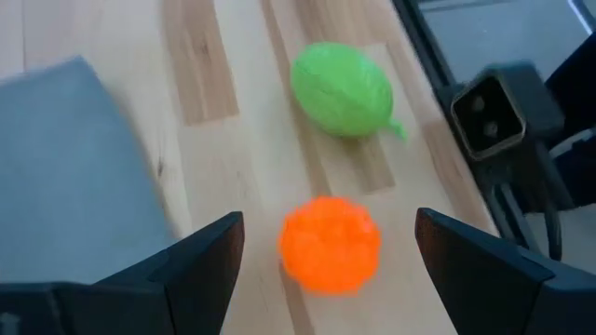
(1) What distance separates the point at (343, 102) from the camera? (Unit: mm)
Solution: About 170 millimeters
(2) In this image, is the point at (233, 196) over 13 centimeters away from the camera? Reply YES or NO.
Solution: YES
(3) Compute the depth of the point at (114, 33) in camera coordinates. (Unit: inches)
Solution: About 8.6 inches
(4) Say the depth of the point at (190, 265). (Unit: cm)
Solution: About 6.8 centimeters
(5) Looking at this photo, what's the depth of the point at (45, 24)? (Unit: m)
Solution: About 0.216 meters
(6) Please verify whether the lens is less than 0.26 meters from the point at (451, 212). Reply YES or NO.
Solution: YES
